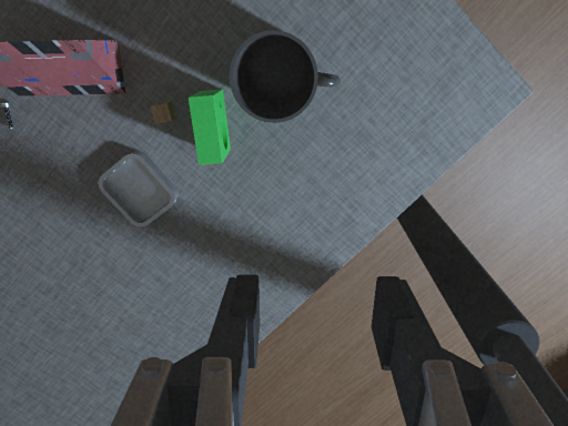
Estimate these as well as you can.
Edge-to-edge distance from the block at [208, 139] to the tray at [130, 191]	67 mm
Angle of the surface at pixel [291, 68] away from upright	90 degrees
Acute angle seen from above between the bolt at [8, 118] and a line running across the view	89 degrees
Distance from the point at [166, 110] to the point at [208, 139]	78 mm
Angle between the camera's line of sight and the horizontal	69 degrees
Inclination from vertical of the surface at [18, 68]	29 degrees
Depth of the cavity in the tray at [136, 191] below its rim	13 mm
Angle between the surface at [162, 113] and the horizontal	1 degree
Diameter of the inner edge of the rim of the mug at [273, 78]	79 mm
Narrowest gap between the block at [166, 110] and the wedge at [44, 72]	37 mm
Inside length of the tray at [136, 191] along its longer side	75 mm
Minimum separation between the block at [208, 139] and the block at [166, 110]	35 mm
